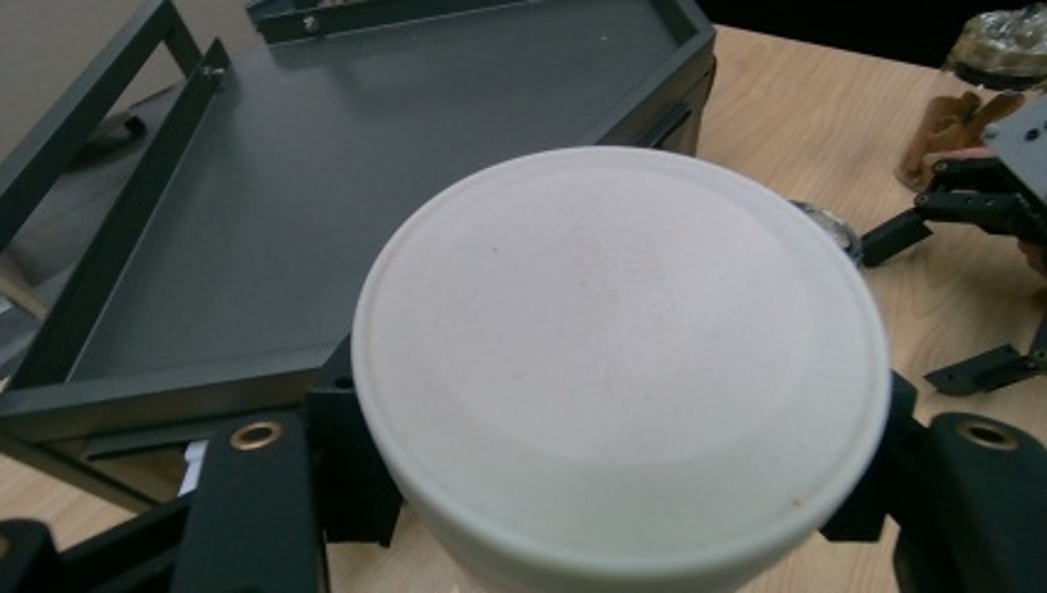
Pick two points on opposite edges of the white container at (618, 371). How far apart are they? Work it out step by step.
True size ≈ 6.9 cm
Edges: (354, 370), (890, 370)
Size in pixels = 890 − 354 = 536 px
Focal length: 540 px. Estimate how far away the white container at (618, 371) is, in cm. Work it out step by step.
Distance = focal length × true size / size in pixels = 540 × 6.9 / 536 = 7.0 cm
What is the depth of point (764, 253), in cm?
8.0
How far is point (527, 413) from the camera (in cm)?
6.6
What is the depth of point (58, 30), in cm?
111.8
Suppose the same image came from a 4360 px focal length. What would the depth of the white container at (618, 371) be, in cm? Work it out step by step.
Distance = focal length × true size / size in pixels = 4360 × 6.9 / 536 = 56.1 cm
